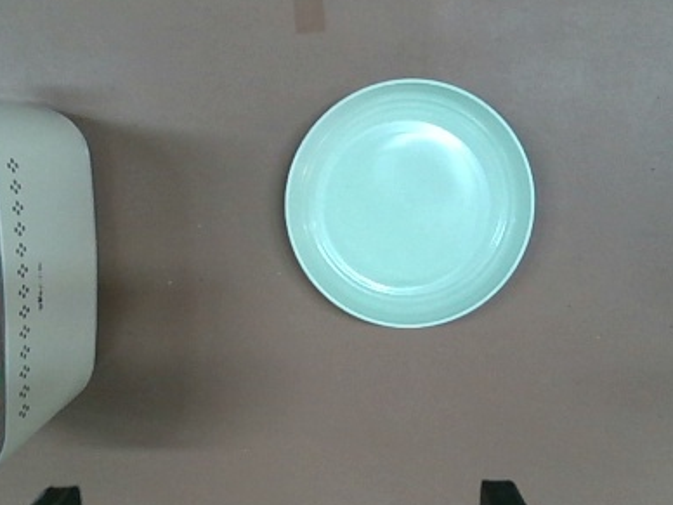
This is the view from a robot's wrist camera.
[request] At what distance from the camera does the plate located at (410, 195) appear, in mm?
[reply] Approximately 550 mm.
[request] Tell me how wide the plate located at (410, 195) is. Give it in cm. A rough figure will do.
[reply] 20 cm wide.
